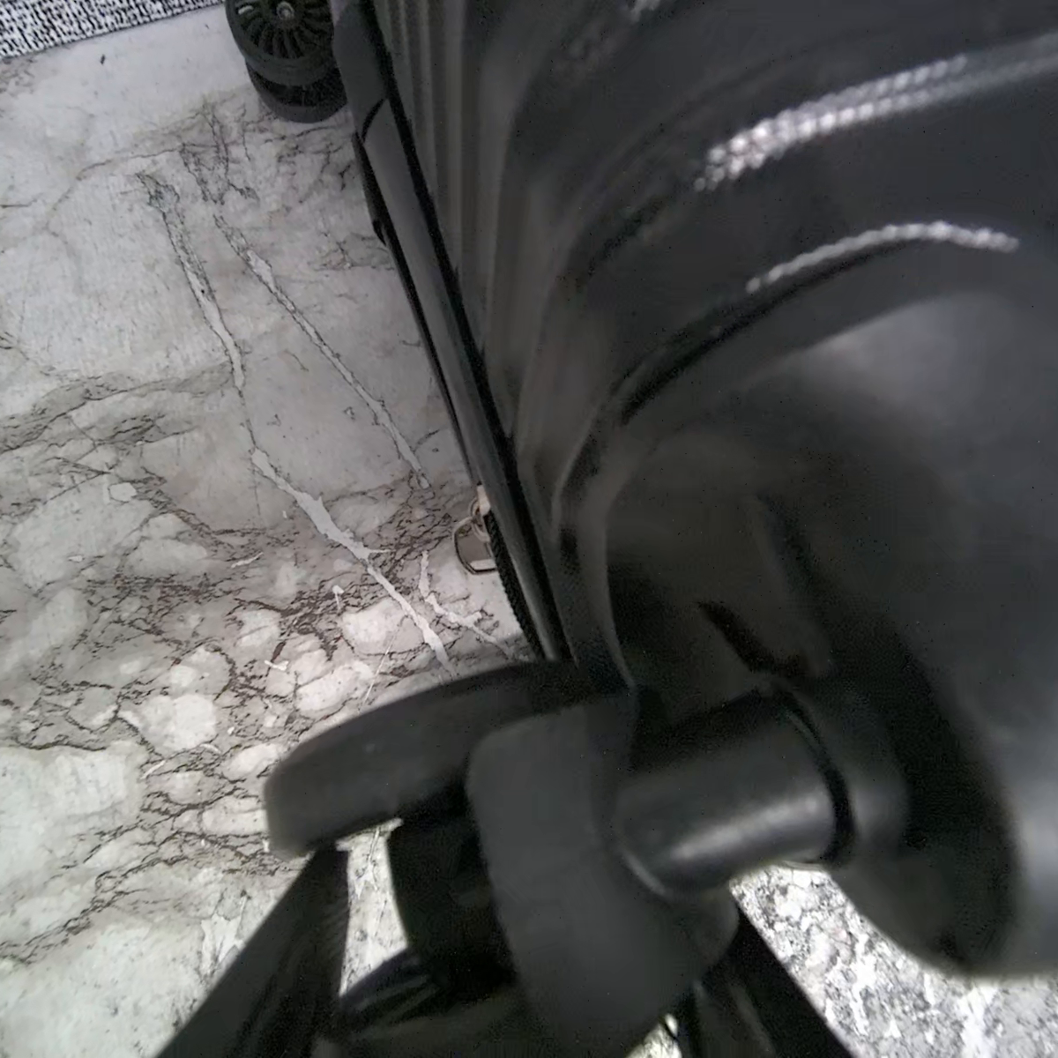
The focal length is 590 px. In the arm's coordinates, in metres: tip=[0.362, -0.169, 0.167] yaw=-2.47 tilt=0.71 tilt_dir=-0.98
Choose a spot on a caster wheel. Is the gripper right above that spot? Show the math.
Caster wheel: at (582, 825)
Where the gripper would land: (464, 756)
Offset right in the picture ≈ 0.006 m
Offset up in the picture ≈ 0.014 m, ignoring height (the point only appears below the landing spot because of the viewpoint)
Picture right, in the arm's axes = (cos(yaw), sin(yaw)) = (cos(-2.47), sin(-2.47)) = (-0.783, -0.622)
Picture up, in the arm's axes = (-sin(yaw), cos(yaw)) = (0.622, -0.783)
Move = offset right × picture right + offset up × picture up = 0.006 × (-0.783, -0.622) + 0.014 × (0.622, -0.783) = (0.004, -0.015) m
New position = tip + move = (0.362, -0.169) + (0.004, -0.015) = (0.366, -0.184) m
Distance to move = √(0.004² + (-0.015)²) = 0.016 m
Lined up (within 0.02 m)? 0.016 < 0.02, so yes
